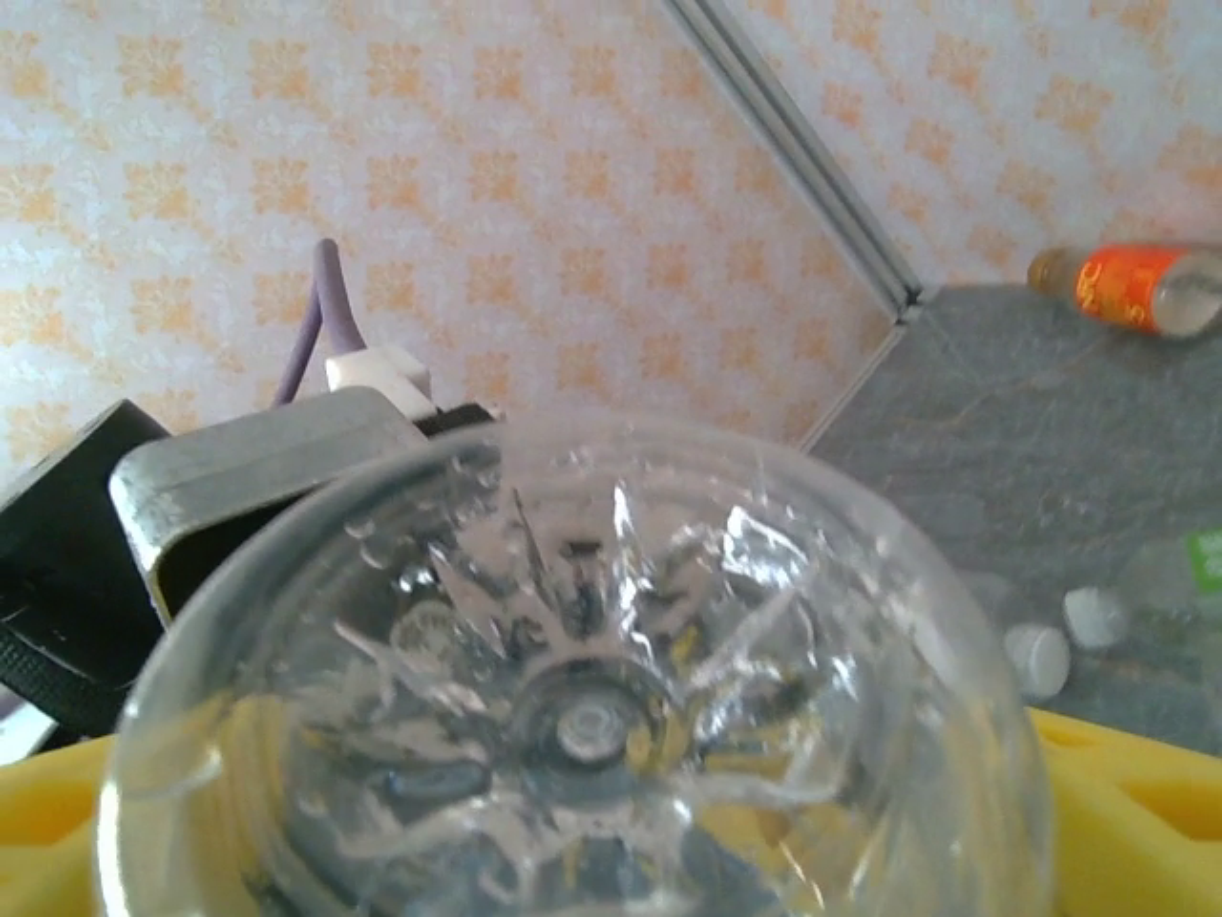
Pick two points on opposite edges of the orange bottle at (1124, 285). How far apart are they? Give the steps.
Real size ≈ 6.0 cm
Opposite edges: (1123, 325), (1126, 245)
Apparent size = √((1126 − 1123)² + (325 − 245)²) = 80 px
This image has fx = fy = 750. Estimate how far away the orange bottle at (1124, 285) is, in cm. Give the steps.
Distance from the camera = focal length × real size / apparent size = 750 × 6.0 / 80 = 56.2 cm
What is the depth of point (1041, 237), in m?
0.664
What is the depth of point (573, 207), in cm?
73.1
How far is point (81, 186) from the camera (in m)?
0.586
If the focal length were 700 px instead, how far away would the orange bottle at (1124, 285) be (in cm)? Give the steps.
Distance from the camera = focal length × real size / apparent size = 700 × 6.0 / 80 = 52.5 cm
